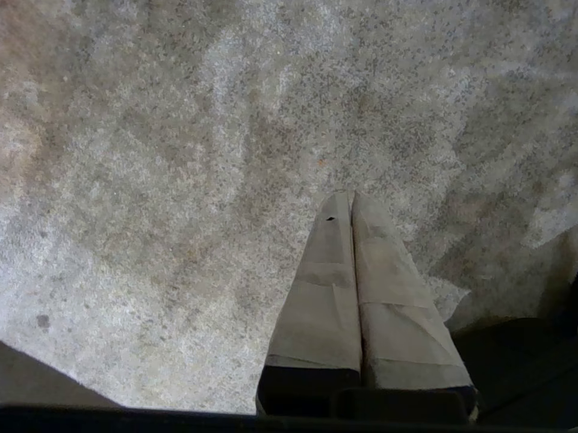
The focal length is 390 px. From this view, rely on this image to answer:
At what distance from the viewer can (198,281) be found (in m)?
0.507

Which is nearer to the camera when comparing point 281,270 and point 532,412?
point 532,412

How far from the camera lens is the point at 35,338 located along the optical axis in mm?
568

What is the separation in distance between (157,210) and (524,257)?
446mm

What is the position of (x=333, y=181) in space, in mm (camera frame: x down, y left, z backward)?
(-40, -51, -445)

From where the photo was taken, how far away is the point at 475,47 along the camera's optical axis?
381mm

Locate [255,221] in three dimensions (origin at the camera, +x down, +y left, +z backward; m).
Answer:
(0.006, 0.040, -0.470)

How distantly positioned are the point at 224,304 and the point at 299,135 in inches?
9.49

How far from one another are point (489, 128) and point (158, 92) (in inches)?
14.15

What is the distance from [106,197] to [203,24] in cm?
23.0

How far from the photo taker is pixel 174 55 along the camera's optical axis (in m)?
0.416

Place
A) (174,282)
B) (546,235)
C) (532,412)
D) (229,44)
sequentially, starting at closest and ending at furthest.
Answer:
(532,412) → (229,44) → (546,235) → (174,282)

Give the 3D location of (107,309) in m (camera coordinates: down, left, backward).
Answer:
(0.126, 0.245, -0.537)

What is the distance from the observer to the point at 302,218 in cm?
46.3

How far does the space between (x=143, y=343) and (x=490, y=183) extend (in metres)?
0.496

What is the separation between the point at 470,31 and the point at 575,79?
0.396ft

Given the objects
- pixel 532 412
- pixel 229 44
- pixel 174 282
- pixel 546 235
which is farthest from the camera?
pixel 174 282

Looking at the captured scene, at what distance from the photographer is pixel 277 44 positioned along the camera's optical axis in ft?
1.318

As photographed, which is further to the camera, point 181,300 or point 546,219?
point 181,300

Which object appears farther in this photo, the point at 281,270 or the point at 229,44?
the point at 281,270

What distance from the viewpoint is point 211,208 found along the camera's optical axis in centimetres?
47.0

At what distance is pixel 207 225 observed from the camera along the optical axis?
478mm

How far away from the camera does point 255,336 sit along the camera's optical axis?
20.81 inches
